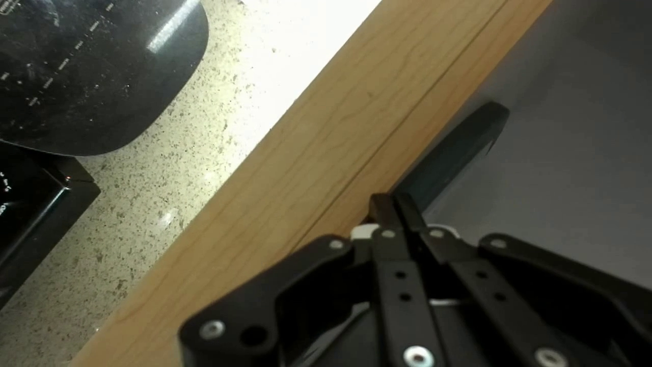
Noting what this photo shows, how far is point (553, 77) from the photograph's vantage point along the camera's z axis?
42.4 cm

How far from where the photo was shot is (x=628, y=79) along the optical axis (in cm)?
40.7

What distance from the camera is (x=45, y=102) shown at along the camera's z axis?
0.387 metres

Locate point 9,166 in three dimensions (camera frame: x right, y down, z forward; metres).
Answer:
(-0.358, -0.020, 0.420)

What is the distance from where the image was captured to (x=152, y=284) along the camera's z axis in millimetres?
189

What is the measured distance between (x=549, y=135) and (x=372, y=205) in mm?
348

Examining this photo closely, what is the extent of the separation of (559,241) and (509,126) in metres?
0.136

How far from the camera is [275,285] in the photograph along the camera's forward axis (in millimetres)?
99

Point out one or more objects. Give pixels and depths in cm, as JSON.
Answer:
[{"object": "top cabinet", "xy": [316, 168], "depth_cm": 18.1}, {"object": "plastic plate", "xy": [456, 153], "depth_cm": 20.0}]

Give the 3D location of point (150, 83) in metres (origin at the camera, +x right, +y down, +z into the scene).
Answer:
(-0.221, -0.125, 0.463)

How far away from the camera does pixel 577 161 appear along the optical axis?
0.407m

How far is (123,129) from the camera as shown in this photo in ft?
1.564

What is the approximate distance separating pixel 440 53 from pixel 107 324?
0.214 m

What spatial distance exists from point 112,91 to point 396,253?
0.441m

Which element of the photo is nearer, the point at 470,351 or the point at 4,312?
the point at 470,351

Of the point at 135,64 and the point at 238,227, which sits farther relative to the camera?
the point at 135,64

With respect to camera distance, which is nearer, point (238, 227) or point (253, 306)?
point (253, 306)

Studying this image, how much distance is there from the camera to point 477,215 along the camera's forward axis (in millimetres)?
420
